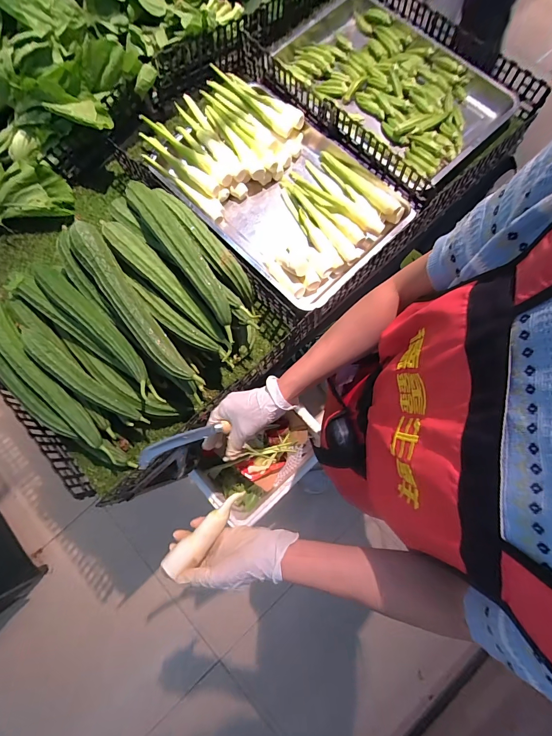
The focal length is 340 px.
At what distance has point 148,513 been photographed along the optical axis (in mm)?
1459

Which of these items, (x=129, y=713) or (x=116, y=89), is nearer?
(x=116, y=89)

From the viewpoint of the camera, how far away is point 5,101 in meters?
0.777

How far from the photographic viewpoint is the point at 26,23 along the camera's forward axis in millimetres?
682

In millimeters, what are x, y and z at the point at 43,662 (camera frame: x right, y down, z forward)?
(-863, 1094, 1278)

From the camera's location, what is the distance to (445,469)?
28.5cm

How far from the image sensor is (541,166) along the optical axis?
0.243 m

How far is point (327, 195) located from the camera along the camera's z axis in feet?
2.660

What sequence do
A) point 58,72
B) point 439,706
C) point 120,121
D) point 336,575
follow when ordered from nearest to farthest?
point 336,575
point 58,72
point 120,121
point 439,706

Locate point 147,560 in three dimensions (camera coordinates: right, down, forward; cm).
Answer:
(-51.8, 77.9, 139.0)

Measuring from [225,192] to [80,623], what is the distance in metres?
1.598

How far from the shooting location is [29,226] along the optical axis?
82.4 cm

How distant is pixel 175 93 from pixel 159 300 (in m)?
0.584

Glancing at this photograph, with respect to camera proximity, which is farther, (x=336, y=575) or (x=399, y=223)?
(x=399, y=223)

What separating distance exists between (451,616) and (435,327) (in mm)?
295

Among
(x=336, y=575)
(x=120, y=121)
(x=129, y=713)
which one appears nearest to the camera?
(x=336, y=575)

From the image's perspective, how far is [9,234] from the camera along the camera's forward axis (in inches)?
32.28

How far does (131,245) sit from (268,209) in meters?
0.382

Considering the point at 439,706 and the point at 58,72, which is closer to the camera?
the point at 58,72

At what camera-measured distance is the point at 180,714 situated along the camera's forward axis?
127.2 centimetres

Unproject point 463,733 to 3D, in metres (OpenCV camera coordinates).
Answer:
(0.565, 1.101, 1.036)

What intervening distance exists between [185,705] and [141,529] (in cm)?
63.8

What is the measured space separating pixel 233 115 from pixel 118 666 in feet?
6.150
